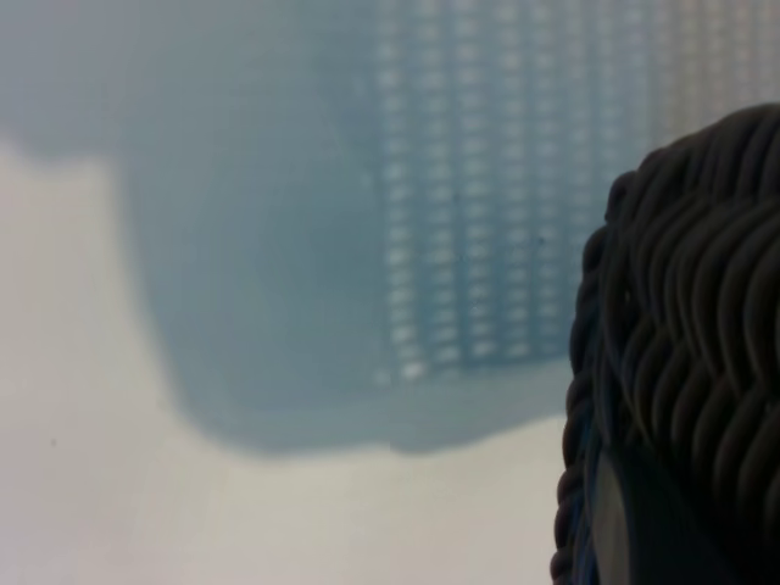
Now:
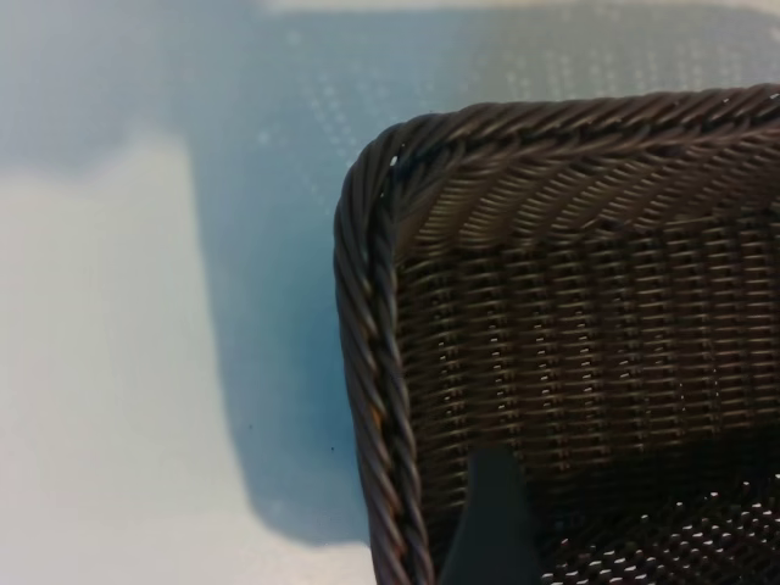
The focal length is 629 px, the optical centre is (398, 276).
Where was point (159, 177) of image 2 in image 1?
out of view
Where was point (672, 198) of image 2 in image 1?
out of view
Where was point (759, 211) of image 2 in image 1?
out of view
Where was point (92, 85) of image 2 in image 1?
out of view
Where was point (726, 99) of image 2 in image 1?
out of view
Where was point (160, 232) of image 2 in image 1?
out of view
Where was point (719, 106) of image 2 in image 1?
out of view
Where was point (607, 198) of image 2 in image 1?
out of view
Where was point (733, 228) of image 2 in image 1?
out of view
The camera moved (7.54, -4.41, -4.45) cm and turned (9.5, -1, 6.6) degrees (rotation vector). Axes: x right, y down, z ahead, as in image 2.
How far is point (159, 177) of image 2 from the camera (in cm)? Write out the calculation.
Same point in image 1: out of view, so can't triangulate
Depth by eye ≈ 20.9 cm
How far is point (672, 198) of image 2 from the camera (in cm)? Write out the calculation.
Same point in image 1: out of view, so can't triangulate
Depth by eye ≈ 23.6 cm
